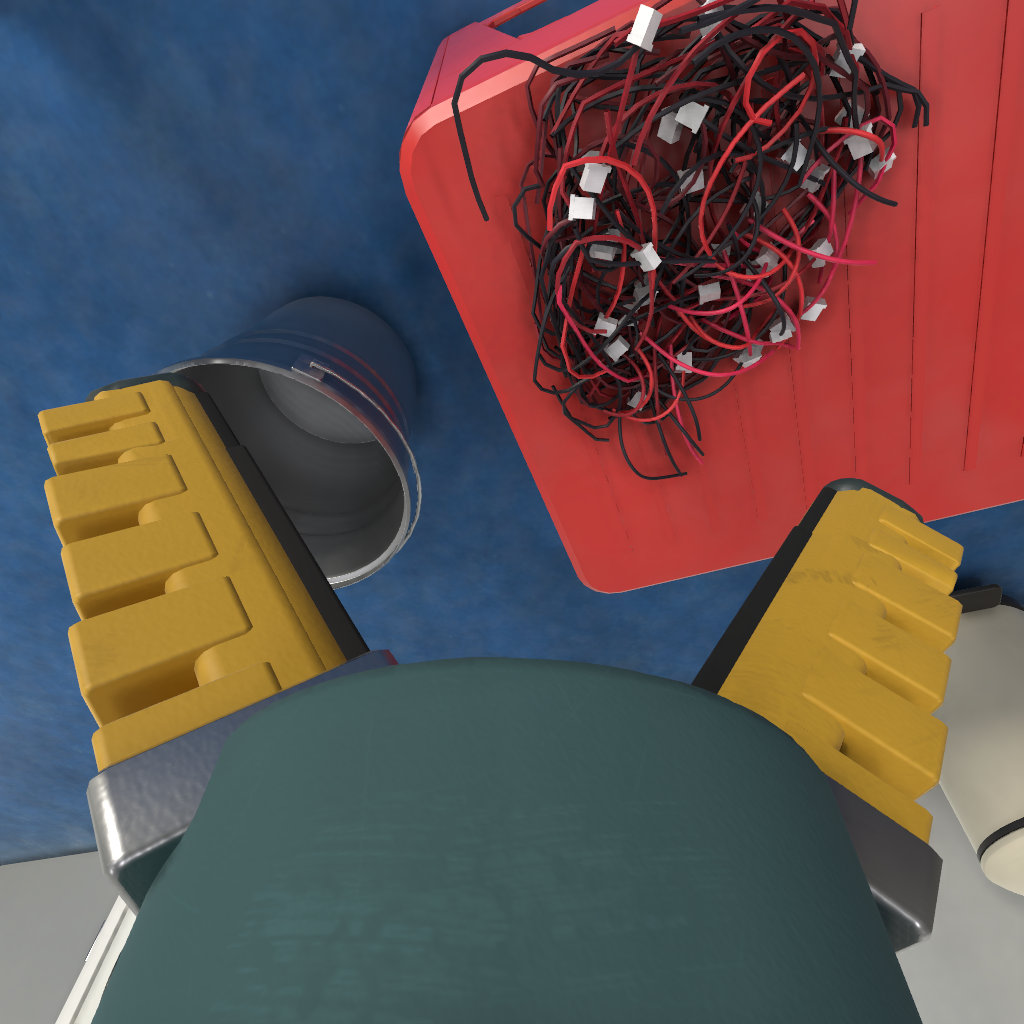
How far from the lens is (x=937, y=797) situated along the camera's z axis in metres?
1.111

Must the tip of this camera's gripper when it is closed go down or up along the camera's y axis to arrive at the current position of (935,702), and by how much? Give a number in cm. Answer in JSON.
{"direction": "down", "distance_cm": 2.8}

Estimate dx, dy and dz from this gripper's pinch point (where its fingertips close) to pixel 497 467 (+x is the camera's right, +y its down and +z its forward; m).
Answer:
(-0.022, -0.061, 0.738)

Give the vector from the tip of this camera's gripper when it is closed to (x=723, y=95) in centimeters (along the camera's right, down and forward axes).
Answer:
(7.0, -13.7, 8.1)

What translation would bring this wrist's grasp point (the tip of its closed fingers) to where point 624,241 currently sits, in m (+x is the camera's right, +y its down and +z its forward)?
(0.037, -0.087, 0.080)

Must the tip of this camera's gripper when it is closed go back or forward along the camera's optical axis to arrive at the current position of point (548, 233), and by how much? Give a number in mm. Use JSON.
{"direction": "forward", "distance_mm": 86}

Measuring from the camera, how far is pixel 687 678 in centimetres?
115.1

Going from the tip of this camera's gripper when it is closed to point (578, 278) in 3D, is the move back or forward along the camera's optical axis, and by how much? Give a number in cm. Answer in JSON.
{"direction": "forward", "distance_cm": 11.4}

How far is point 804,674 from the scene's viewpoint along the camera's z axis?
2.87 inches

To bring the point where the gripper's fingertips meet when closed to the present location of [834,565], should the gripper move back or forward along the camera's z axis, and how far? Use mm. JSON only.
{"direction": "back", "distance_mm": 28}

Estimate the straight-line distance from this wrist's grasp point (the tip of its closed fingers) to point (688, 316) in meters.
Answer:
0.176

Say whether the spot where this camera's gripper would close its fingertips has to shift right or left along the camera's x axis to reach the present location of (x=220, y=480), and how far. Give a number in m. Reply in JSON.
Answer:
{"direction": "left", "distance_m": 0.042}

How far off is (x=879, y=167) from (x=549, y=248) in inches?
4.80

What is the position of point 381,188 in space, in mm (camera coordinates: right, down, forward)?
(-140, -348, 634)

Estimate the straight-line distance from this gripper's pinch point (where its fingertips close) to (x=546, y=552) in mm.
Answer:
843

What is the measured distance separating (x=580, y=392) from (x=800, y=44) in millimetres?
140

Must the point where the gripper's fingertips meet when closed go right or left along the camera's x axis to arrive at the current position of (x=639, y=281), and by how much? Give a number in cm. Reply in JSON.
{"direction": "right", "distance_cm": 5.1}

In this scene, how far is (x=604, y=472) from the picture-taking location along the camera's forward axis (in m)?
0.308

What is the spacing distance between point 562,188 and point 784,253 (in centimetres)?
9.8

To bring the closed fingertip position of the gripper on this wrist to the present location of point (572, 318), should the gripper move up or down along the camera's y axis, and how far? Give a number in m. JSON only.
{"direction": "up", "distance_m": 0.069}
